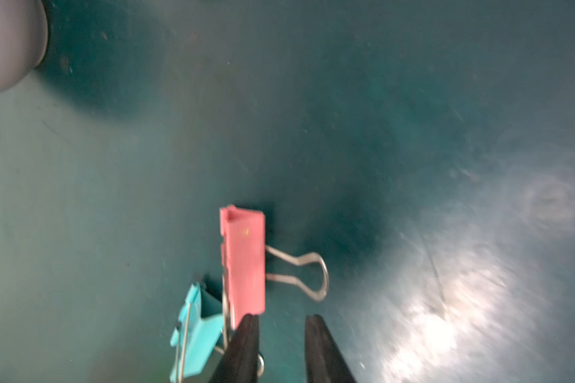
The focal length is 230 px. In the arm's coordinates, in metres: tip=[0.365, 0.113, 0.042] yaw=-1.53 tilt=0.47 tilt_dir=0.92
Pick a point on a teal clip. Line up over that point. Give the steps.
Teal clip: at (205, 320)
Going straight down, the gripper lands at: (297, 288)
Offset right in the picture ≈ -0.050 m
Offset up in the picture ≈ -0.021 m
Picture right, in the arm's axes = (cos(yaw), sin(yaw)) = (cos(-1.53), sin(-1.53)) = (0.041, -0.999)
Picture up, in the arm's axes = (-sin(yaw), cos(yaw)) = (0.999, 0.041)
Move = offset right × picture right + offset up × picture up = -0.050 × (0.041, -0.999) + (-0.021) × (0.999, 0.041) = (-0.023, 0.049) m
New position = tip + move = (0.365, 0.113) + (-0.023, 0.049) = (0.342, 0.162) m
Length of the move = √((-0.023)² + 0.049²) = 0.054 m
Lined up already (within 0.02 m)? 0.054 ≥ 0.02, so no
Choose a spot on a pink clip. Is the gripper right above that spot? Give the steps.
Pink clip: at (241, 222)
Going straight down, the gripper lands at: (297, 288)
Offset right in the picture ≈ -0.026 m
Offset up in the picture ≈ 0.036 m
Picture right, in the arm's axes = (cos(yaw), sin(yaw)) = (cos(-1.53), sin(-1.53)) = (0.041, -0.999)
Picture up, in the arm's axes = (-sin(yaw), cos(yaw)) = (0.999, 0.041)
Move = offset right × picture right + offset up × picture up = -0.026 × (0.041, -0.999) + 0.036 × (0.999, 0.041) = (0.035, 0.027) m
New position = tip + move = (0.365, 0.113) + (0.035, 0.027) = (0.400, 0.140) m
Length of the move = √(0.035² + 0.027²) = 0.044 m
Lined up (within 0.02 m)? 0.044 ≥ 0.02, so no
